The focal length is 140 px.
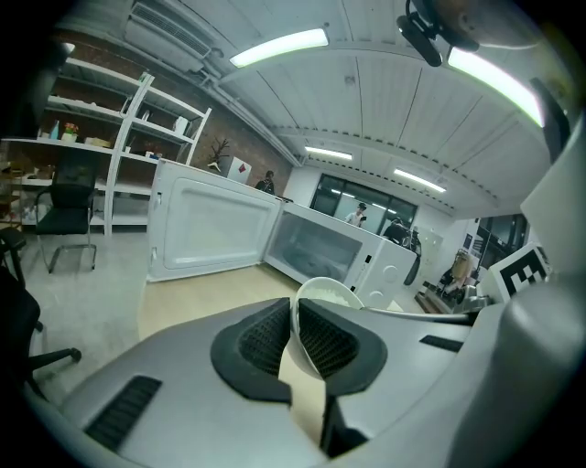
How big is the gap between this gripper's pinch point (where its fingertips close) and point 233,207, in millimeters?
293

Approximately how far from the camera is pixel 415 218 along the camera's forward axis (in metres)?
3.570

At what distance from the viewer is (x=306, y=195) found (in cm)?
498.8

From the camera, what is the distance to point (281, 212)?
0.478m

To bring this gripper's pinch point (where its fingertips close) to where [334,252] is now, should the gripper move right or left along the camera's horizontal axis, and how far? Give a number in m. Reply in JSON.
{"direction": "right", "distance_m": 0.124}

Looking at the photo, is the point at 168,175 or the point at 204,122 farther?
the point at 204,122

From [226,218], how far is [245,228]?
77 mm

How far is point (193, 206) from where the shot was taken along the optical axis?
24.7 cm

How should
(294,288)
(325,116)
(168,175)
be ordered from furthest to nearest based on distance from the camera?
(325,116), (294,288), (168,175)

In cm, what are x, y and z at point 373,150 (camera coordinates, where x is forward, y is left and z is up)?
(237.3, -165.5, 169.7)

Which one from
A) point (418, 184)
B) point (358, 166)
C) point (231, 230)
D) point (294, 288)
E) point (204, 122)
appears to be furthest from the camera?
point (358, 166)

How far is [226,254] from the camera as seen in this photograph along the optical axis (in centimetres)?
36.9

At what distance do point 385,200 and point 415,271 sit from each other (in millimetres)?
3499

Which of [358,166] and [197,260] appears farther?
[358,166]

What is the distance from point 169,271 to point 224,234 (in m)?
0.160

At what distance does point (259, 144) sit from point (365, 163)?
9.823ft

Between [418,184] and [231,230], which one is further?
[418,184]

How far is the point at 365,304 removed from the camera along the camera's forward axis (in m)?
0.332

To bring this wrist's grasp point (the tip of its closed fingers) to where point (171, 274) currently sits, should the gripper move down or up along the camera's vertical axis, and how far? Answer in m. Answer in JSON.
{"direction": "down", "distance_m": 0.041}

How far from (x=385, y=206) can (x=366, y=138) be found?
256.5 centimetres

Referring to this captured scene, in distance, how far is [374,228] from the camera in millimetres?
4278

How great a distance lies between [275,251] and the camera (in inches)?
20.63

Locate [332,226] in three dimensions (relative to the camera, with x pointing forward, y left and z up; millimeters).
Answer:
(405, -120, 19)

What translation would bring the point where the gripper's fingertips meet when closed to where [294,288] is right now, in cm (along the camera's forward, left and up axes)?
(33.6, 0.2, -13.5)

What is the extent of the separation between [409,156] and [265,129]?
3172 mm

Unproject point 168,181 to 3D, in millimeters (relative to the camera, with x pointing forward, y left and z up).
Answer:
(188, 218, 91)

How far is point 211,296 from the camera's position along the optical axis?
0.911 feet
